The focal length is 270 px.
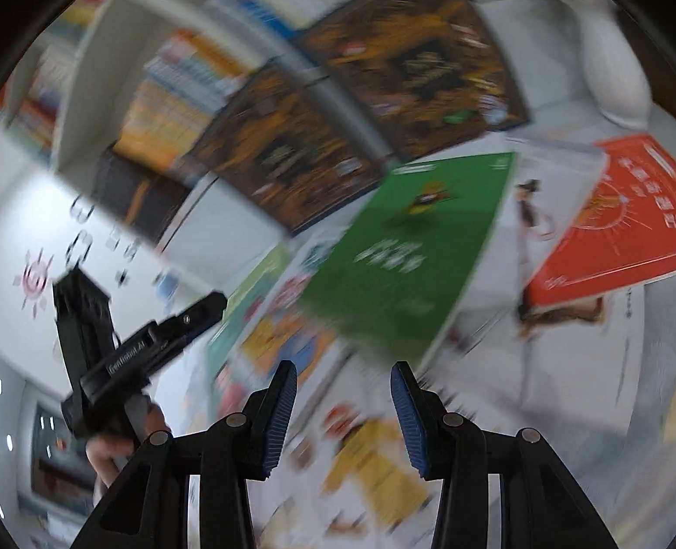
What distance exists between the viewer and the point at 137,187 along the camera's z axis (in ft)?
1.42

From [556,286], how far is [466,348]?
0.06 m

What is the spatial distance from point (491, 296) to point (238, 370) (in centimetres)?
27.3

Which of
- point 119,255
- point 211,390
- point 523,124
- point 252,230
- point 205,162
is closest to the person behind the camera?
point 523,124

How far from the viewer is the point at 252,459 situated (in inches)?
2.35

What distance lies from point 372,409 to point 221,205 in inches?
17.37

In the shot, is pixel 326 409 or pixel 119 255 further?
pixel 119 255

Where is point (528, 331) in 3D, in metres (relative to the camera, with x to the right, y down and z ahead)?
(0.095, 0.026, 0.107)

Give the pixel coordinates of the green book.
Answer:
[417, 252]

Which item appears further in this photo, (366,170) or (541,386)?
(366,170)

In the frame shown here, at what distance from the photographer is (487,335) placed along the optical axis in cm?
12.3

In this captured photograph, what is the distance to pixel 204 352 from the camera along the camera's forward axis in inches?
15.62

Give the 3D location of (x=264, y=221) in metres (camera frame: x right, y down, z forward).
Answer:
(-0.135, -0.099, 0.479)

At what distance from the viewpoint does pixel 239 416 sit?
7.6 centimetres

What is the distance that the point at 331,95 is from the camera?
0.912 feet

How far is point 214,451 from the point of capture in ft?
0.19

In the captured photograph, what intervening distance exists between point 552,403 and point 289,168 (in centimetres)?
39.4

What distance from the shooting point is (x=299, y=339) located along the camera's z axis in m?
0.24
